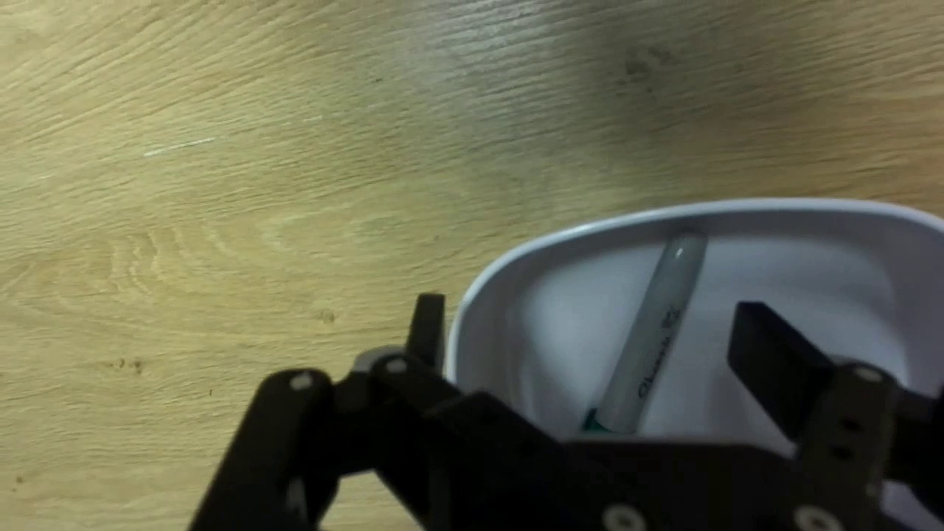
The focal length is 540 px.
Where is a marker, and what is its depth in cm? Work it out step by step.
Pixel: (656, 331)
Edge pixels: (631, 327), (671, 343)
Size in the image = sqrt((671 - 631)^2 + (343 - 327)^2) = 43 px
Actual size: about 1.7 cm
Depth = focal length * actual size / size in the image = 540 * 1.7 / 43 = 21.3 cm
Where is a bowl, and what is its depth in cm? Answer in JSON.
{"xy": [567, 310], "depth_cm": 23.3}
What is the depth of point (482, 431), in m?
0.089
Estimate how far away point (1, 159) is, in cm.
29.8
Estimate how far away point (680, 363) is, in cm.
22.9
